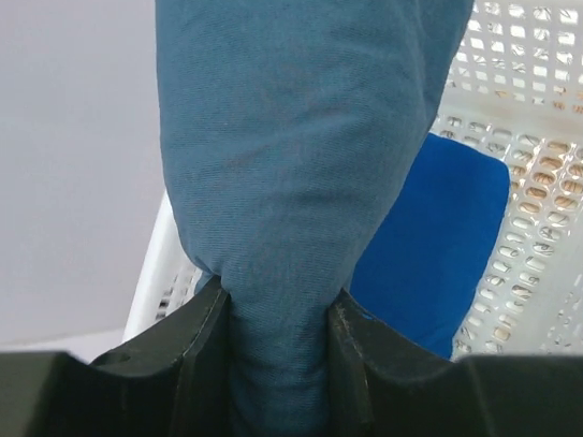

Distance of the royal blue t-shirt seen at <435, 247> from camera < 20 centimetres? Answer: No
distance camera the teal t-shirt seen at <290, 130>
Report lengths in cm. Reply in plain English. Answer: Seen from the camera, the teal t-shirt seen at <290, 130> lies at a depth of 10.8 centimetres.
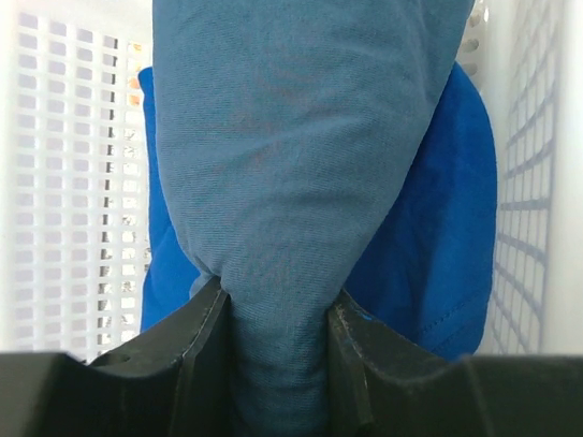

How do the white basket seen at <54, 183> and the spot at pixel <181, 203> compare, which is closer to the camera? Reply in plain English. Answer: Of the white basket seen at <54, 183> and the spot at pixel <181, 203>, the lower depth value goes to the spot at pixel <181, 203>.
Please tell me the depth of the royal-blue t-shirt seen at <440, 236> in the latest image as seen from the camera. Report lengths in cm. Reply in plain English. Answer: Along the camera's viewing axis, the royal-blue t-shirt seen at <440, 236> in the latest image is 16.4 centimetres out.
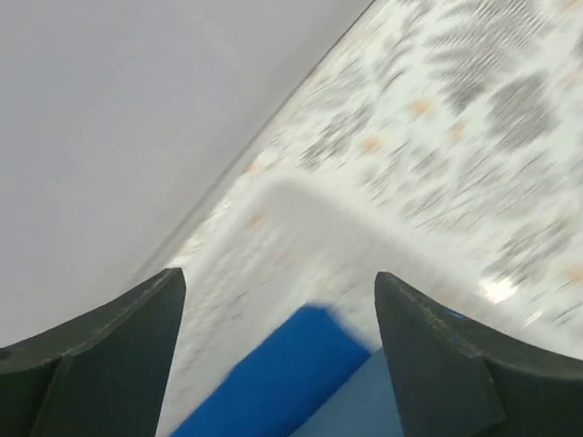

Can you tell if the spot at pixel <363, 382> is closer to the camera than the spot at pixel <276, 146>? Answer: Yes
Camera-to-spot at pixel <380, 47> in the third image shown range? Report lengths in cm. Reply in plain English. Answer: As far as I can tell, the spot at pixel <380, 47> in the third image shown is 44.1 centimetres from the camera.
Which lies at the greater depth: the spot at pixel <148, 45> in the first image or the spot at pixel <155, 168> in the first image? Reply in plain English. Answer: Given the spot at pixel <148, 45> in the first image and the spot at pixel <155, 168> in the first image, the farther one from the lens is the spot at pixel <155, 168> in the first image.
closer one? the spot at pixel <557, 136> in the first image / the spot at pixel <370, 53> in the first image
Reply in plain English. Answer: Of the spot at pixel <370, 53> in the first image and the spot at pixel <557, 136> in the first image, the one nearer the lens is the spot at pixel <370, 53> in the first image.
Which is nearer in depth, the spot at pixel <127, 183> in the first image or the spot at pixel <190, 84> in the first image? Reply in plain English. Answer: Comparing how far the spot at pixel <127, 183> in the first image and the spot at pixel <190, 84> in the first image are from the camera, the nearer is the spot at pixel <190, 84> in the first image.
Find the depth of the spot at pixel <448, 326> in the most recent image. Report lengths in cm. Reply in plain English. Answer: The camera depth at the spot at pixel <448, 326> in the most recent image is 9.4 centimetres.
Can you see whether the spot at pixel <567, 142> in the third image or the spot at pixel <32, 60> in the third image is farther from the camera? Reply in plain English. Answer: Depth comparison of the spot at pixel <567, 142> in the third image and the spot at pixel <32, 60> in the third image: the farther is the spot at pixel <567, 142> in the third image.
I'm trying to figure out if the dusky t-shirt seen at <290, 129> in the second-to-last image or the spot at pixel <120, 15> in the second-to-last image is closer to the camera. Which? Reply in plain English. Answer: When the dusky t-shirt seen at <290, 129> in the second-to-last image and the spot at pixel <120, 15> in the second-to-last image are compared by distance to the camera, the closer is the dusky t-shirt seen at <290, 129> in the second-to-last image.
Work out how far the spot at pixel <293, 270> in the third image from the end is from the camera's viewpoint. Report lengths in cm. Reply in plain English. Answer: In camera coordinates, the spot at pixel <293, 270> in the third image from the end has a depth of 10.7 centimetres.
